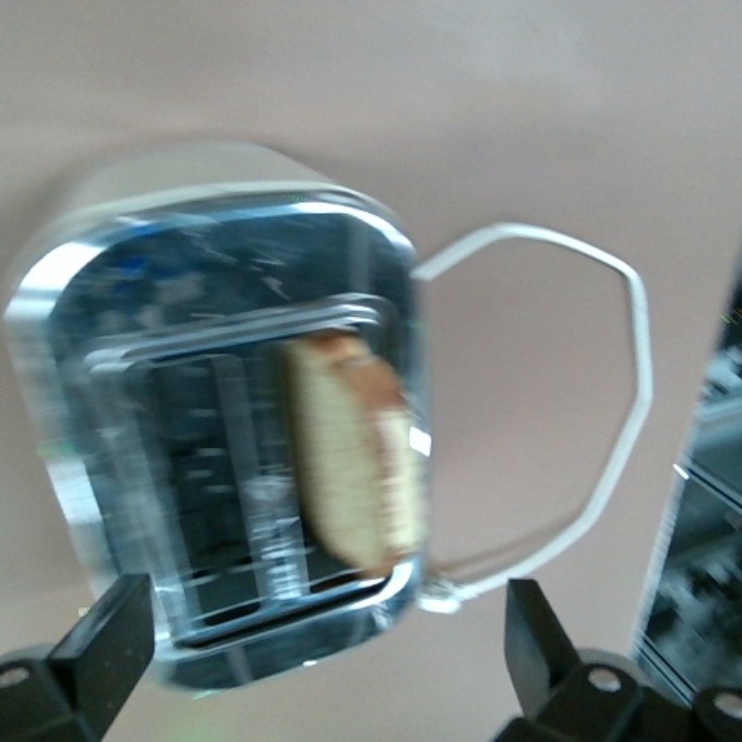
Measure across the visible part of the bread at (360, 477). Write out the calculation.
Real size ~ 10.5 cm
Edges: (334, 333), (378, 577)
Size in pixels = sqrt((378 - 334)**2 + (577 - 333)**2) = 248 px
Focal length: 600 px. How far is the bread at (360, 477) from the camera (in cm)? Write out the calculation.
Distance = focal length * real size / size in pixels = 600 * 10.5 / 248 = 25.4 cm
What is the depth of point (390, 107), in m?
0.396
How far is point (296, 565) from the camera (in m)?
0.291
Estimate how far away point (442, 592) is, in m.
0.601
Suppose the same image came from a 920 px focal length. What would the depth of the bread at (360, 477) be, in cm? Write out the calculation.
Distance = focal length * real size / size in pixels = 920 * 10.5 / 248 = 39.0 cm
